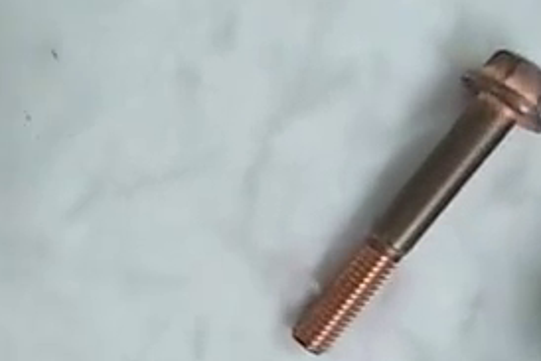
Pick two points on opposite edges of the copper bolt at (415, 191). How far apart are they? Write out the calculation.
Real size ≈ 6.7 cm
Edges: (309, 298), (538, 67)
Size in pixels = sqrt((538 - 309)^2 + (298 - 67)^2) = 325 px
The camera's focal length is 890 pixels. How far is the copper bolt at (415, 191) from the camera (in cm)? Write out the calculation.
Depth = focal length * real size / size in pixels = 890 * 6.7 / 325 = 18.3 cm
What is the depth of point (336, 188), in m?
0.201
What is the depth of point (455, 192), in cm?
19.1
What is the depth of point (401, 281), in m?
0.207
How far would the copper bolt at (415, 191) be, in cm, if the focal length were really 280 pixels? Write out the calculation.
Depth = focal length * real size / size in pixels = 280 * 6.7 / 325 = 5.8 cm
